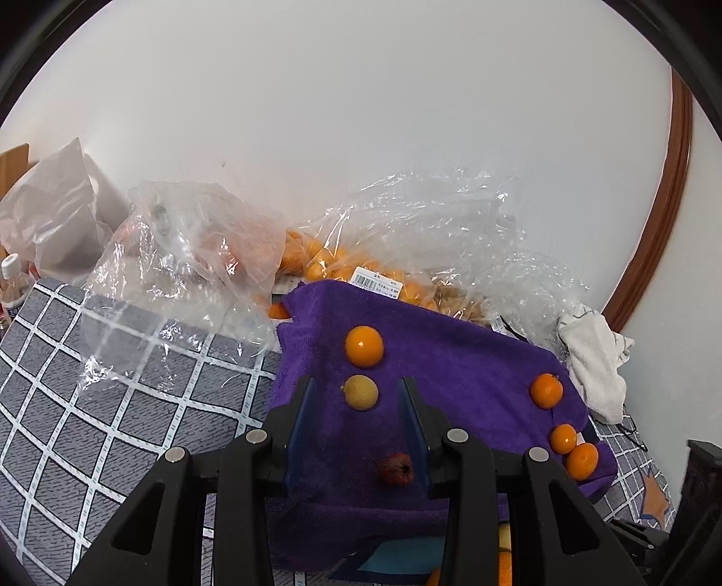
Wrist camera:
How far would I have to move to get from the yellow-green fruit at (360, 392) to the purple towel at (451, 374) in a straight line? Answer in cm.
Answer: 12.3 cm
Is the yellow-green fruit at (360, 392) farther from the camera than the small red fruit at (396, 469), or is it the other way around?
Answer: the yellow-green fruit
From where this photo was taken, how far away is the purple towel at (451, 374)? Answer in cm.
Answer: 26.6 cm
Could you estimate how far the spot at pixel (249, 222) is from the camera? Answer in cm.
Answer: 26.7 cm
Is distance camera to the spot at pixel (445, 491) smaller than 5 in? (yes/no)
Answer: yes
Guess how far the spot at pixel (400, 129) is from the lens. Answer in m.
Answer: 0.310 m
